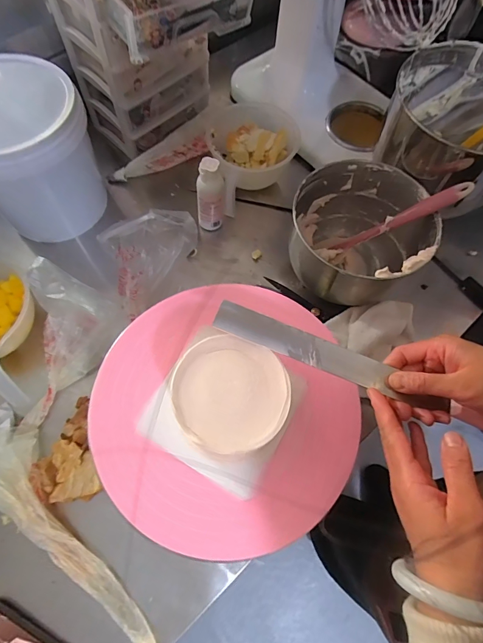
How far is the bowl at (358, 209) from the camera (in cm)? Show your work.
Opposite edges: (290, 233), (442, 233)
Real size ≈ 23.6 cm
Size in the image = 442 - 290 = 152 px
Focal length ≈ 360 px
Distance = focal length × real size / size in the image = 360 × 23.6 / 152 = 55.9 cm
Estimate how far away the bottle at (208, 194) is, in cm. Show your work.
Opposite edges: (210, 156), (210, 231)
Real size ≈ 12.2 cm
Size in the image = 231 - 156 = 75 px
Distance = focal length × real size / size in the image = 360 × 12.2 / 75 = 58.6 cm
